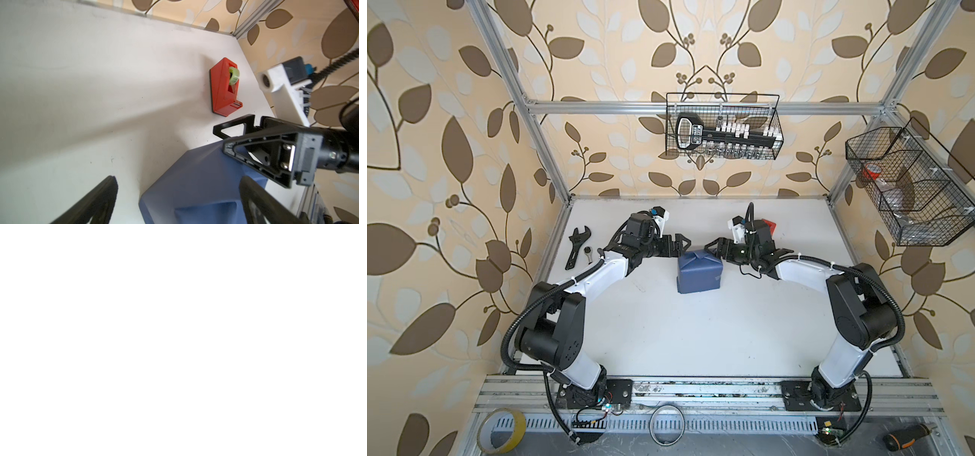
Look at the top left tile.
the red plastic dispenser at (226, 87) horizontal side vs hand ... right
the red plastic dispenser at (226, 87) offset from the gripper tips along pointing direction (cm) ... 27.9
